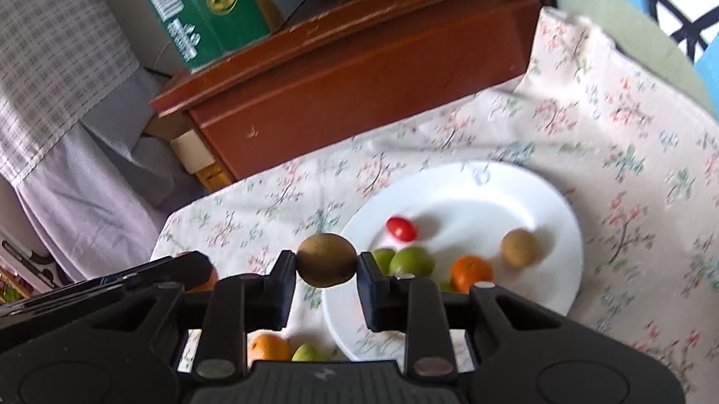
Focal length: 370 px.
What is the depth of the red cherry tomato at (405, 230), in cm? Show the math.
Real size ≈ 2.8 cm
Edge pixels: (388, 219), (416, 238)
Size in the image = √((416 - 388)² + (238 - 219)²) = 34 px
Depth = focal length × real size / size in the image = 370 × 2.8 / 34 = 30.5 cm
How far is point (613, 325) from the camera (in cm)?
16.5
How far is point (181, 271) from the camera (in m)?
0.150
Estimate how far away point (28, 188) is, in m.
0.526
